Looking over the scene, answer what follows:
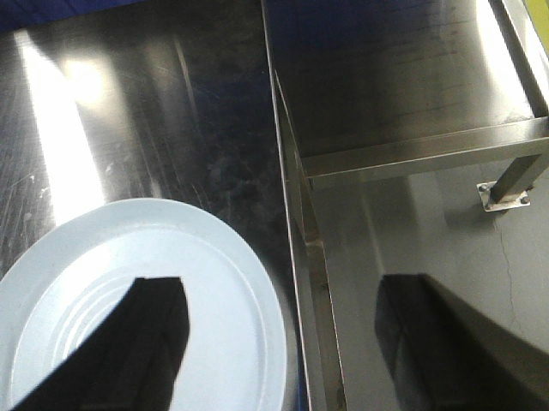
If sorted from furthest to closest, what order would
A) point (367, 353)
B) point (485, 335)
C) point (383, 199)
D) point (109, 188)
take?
point (383, 199)
point (367, 353)
point (109, 188)
point (485, 335)

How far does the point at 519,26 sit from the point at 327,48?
1.134 feet

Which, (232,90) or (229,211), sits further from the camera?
(232,90)

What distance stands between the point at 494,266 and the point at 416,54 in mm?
512

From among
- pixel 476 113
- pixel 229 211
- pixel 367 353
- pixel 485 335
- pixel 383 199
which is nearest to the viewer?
pixel 485 335

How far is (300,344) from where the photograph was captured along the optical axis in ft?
0.788

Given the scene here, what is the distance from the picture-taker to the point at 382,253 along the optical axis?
40.77 inches

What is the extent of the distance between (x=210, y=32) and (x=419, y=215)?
844 millimetres

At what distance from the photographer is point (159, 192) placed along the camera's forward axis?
28.9 cm

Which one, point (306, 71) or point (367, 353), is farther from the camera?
point (367, 353)

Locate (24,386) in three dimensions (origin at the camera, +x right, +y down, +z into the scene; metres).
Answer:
(-0.145, 0.114, 0.248)

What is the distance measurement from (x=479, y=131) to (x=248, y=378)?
2.032 ft

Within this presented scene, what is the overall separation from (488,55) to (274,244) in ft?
2.307

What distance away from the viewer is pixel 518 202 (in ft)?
3.040

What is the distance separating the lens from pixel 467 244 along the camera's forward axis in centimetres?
100.0

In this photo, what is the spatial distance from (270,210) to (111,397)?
199 mm

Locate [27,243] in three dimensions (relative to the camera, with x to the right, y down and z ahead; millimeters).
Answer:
(-167, 36, 290)

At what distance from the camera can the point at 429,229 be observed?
1.036m

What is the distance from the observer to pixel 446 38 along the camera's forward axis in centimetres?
81.1

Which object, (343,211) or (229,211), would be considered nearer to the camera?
(229,211)

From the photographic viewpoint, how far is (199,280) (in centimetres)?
25.4

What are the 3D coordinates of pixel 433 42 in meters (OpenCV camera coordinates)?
(0.301, -0.281, 0.814)

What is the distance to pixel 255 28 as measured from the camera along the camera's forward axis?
332mm
